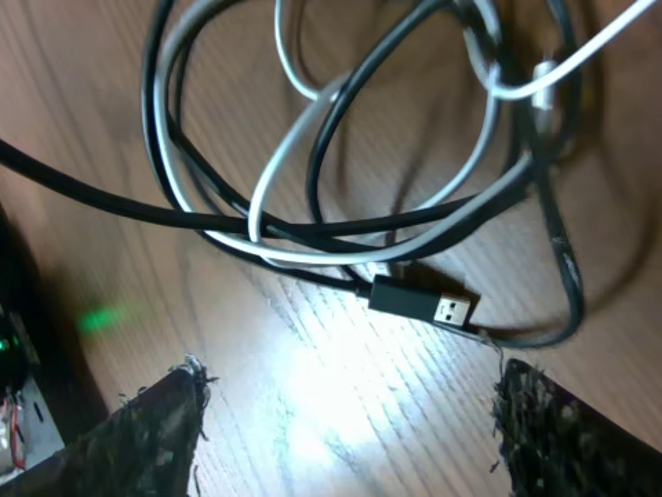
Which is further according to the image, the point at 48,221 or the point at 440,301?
the point at 48,221

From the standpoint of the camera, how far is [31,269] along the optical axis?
363 millimetres

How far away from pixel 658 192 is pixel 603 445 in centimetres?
11.9

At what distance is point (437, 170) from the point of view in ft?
0.60

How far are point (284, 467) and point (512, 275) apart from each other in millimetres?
162

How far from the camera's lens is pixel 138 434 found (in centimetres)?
7.6

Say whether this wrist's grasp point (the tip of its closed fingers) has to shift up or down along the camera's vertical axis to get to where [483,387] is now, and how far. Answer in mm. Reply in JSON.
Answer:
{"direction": "down", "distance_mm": 22}

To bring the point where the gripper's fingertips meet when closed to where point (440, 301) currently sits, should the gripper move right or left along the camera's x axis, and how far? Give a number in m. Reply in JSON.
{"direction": "right", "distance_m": 0.044}

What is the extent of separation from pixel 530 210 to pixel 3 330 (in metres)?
0.37

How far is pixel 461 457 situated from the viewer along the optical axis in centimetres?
19.1

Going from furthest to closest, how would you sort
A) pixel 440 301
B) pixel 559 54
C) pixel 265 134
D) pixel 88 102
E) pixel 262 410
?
1. pixel 88 102
2. pixel 262 410
3. pixel 265 134
4. pixel 440 301
5. pixel 559 54

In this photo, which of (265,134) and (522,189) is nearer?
(522,189)

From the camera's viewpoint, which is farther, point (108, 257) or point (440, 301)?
point (108, 257)

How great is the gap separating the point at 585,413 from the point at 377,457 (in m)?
0.17

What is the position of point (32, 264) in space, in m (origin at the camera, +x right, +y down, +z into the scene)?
(-0.241, 0.013, 0.361)

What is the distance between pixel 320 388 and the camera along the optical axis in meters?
0.23

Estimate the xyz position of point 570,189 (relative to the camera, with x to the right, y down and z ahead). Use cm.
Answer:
(8.5, -2.1, 15.8)

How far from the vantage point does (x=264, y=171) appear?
8.98 inches

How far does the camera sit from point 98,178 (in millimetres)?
301

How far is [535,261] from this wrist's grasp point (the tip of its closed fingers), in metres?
0.11

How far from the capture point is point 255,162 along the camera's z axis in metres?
0.23

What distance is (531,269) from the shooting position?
16.8 cm

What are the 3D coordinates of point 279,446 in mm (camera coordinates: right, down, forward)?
(-28, 108, 245)

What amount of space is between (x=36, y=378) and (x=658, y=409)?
36.9 centimetres

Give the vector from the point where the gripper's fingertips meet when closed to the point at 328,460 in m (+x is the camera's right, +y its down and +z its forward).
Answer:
(-0.002, 0.073, 0.133)

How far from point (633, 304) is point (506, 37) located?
10.5 centimetres

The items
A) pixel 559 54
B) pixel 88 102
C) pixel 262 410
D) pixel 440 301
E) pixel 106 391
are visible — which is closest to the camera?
pixel 559 54
